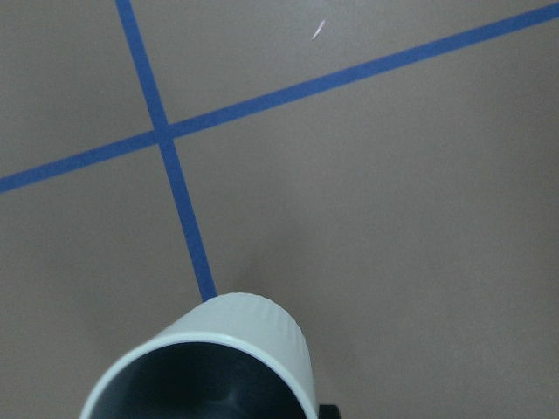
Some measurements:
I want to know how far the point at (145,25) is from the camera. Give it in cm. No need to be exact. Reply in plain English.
In camera coordinates, the point at (145,25) has a depth of 27 cm.
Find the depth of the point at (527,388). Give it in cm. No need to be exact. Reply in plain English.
The point at (527,388) has a depth from the camera of 24 cm.
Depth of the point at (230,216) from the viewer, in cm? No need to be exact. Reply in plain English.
The point at (230,216) appears at a camera distance of 25 cm.
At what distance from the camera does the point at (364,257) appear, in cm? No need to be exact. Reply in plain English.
The estimated depth of the point at (364,257) from the camera is 25 cm.
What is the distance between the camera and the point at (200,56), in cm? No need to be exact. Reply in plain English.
From the viewpoint of this photo, the point at (200,56) is 26 cm away.
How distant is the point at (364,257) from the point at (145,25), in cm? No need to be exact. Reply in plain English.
Between the point at (145,25) and the point at (364,257), the distance is 21 cm.
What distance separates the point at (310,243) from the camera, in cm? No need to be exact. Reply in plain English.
The z-distance from the camera to the point at (310,243) is 25 cm.
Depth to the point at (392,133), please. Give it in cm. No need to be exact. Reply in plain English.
The point at (392,133) appears at a camera distance of 25 cm.
